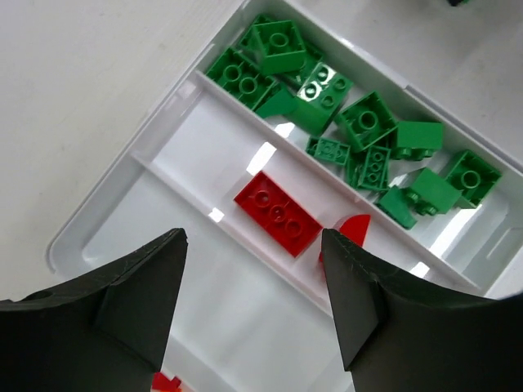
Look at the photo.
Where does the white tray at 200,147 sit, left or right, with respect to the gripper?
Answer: left
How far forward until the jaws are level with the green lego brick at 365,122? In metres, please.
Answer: 0.11
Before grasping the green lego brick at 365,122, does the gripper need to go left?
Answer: No
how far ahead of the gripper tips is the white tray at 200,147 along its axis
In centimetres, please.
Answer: 12
